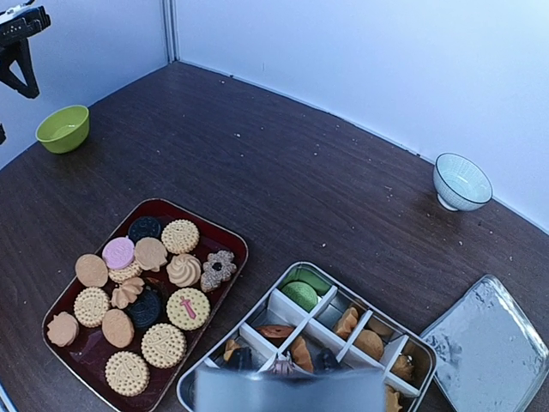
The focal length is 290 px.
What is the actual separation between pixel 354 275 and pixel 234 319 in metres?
0.153

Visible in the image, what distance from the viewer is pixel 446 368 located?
10.43 inches

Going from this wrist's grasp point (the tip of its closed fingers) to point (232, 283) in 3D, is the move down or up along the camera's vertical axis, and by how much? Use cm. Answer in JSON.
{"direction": "down", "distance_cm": 3.1}

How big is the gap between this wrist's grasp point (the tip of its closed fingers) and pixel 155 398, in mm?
224

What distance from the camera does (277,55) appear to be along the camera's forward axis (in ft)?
1.900

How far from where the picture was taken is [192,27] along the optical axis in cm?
64.1

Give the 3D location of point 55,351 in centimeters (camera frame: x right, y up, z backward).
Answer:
(-24.0, -15.9, -22.1)

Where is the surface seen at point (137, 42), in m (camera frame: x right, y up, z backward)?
(-0.365, 0.417, -0.613)

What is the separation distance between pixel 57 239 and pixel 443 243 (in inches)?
22.13

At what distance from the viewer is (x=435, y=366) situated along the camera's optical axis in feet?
0.733

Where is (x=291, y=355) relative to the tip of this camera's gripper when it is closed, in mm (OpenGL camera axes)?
(10, -82, -146)

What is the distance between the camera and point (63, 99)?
1.681 ft

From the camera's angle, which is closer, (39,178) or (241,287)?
(241,287)

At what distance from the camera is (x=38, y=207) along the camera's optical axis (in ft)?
1.168

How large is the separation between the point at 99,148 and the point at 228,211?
0.284 m

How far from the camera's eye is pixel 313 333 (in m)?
0.254

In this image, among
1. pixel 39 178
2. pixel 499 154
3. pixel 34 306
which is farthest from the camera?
pixel 499 154

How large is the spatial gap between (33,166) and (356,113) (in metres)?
0.654

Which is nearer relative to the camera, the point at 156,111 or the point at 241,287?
the point at 241,287

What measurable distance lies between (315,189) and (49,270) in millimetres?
399

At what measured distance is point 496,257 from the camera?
37.6 centimetres

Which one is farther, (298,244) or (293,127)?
(293,127)

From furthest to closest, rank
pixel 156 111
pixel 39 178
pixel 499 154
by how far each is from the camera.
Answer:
pixel 156 111, pixel 499 154, pixel 39 178

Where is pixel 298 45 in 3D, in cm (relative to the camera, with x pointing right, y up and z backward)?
(4.0, 32.7, -53.8)

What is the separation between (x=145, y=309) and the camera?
273 mm

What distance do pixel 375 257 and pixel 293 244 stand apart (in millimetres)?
109

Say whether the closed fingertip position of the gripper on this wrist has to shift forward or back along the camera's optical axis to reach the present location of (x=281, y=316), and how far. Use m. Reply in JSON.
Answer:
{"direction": "forward", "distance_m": 0.187}
